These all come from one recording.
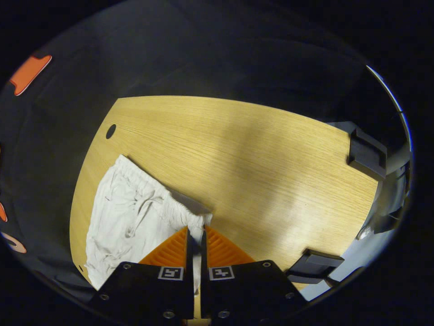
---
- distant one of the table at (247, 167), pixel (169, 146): pixel (169, 146)
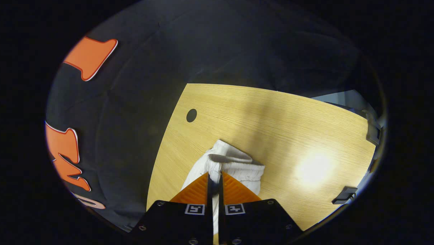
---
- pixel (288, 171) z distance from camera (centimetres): 19
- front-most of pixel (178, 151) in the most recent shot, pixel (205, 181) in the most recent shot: pixel (205, 181) in the most recent shot
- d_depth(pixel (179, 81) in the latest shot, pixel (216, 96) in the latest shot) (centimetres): 6
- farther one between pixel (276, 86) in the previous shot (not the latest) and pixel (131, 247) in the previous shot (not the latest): pixel (276, 86) in the previous shot (not the latest)
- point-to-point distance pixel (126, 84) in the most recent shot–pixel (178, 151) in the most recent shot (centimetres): 32
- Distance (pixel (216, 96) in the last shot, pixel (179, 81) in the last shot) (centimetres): 20
